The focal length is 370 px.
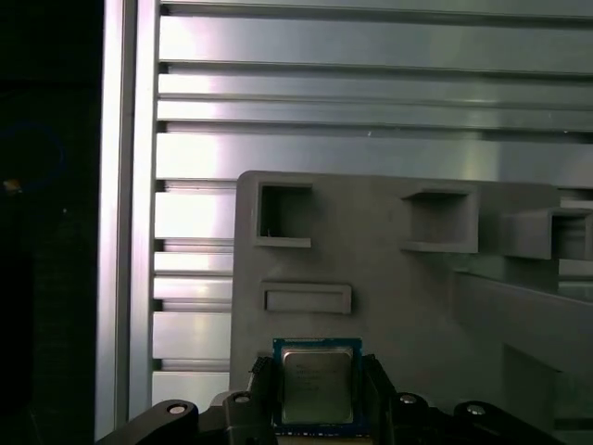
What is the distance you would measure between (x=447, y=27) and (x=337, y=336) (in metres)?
0.223

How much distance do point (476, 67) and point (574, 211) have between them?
0.116m

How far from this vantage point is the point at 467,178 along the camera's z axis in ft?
0.815

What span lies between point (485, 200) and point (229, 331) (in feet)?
0.629

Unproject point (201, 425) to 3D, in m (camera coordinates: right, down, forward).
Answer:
(-0.027, 0.055, 0.101)

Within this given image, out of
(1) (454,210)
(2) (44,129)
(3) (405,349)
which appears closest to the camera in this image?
(1) (454,210)

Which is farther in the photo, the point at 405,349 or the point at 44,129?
the point at 44,129

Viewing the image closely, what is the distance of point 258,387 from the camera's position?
12.0 centimetres

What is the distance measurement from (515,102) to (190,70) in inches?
8.86

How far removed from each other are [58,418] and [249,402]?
4.304ft

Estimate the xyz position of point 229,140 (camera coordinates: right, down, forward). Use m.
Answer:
(-0.045, -0.058, 0.245)

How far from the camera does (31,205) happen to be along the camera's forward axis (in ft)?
3.572

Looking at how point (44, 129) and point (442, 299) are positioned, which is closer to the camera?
point (442, 299)

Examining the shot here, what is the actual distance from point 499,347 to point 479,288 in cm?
6.6

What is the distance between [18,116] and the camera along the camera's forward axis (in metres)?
1.085

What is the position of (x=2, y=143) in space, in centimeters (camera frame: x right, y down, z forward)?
(-88.3, -25.1, 108.6)

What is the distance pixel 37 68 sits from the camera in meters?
1.080

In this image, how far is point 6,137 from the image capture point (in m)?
1.085

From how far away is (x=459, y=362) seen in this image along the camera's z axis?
0.241 meters

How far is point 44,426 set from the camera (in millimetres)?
1084

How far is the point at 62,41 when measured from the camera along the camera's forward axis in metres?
1.080

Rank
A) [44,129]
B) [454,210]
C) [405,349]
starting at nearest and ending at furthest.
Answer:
[454,210] < [405,349] < [44,129]
